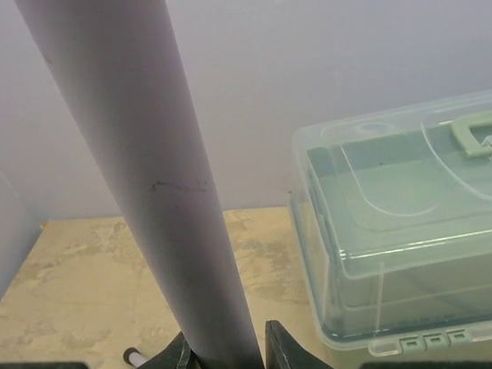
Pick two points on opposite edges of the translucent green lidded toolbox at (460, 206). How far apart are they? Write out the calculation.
True size ≈ 22.6 cm
Edge pixels: (445, 100), (481, 340)
Size in pixels = √((481 - 445)² + (340 - 100)²) = 243 px
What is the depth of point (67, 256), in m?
0.636
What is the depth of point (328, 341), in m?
0.342
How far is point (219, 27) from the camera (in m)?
0.453
